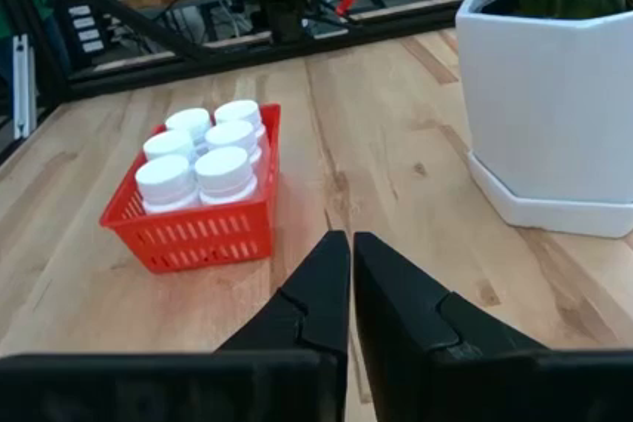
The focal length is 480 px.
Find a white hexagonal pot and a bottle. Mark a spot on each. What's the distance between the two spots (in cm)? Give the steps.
White hexagonal pot: at (577, 83), depth ~ 24.5 cm
Bottle: at (222, 168), depth ~ 30.5 cm
Offset in the image plane ~ 19.8 cm
Depth offset = 30.5 - 24.5 = 6.0 cm
Straight-line distance = sqrt(offset in the image plane**2 + depth offset**2) = sqrt(19.8**2 + 6.0**2) = 20.7 cm
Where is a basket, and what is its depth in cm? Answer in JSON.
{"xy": [206, 236], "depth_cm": 31.5}
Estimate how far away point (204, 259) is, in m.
0.332
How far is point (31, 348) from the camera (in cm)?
30.2
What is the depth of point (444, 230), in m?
0.330
